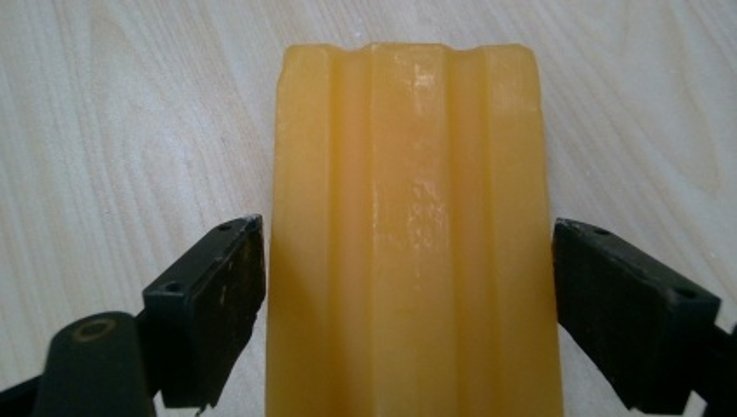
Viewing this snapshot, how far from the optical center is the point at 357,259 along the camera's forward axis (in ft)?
0.266

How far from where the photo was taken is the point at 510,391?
0.083 meters

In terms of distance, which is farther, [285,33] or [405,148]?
[285,33]

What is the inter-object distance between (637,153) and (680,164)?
15 mm

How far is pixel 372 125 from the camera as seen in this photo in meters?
0.100

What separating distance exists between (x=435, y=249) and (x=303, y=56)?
0.066 metres

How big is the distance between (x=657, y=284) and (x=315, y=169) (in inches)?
3.02

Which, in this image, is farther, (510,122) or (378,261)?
(510,122)

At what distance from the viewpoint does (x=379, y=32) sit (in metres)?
0.138

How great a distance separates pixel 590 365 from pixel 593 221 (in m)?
0.046

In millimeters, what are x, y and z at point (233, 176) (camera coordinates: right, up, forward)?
(-46, 11, 130)

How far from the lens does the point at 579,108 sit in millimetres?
132

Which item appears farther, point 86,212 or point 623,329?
point 86,212

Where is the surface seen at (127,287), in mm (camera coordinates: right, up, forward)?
(-80, -27, 125)

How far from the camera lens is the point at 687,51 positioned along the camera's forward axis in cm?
13.4

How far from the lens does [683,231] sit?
125 mm

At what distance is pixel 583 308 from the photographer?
0.260ft

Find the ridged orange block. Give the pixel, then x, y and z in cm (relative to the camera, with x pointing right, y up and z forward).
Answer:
[409, 235], at (0.9, -0.6, 8.1)
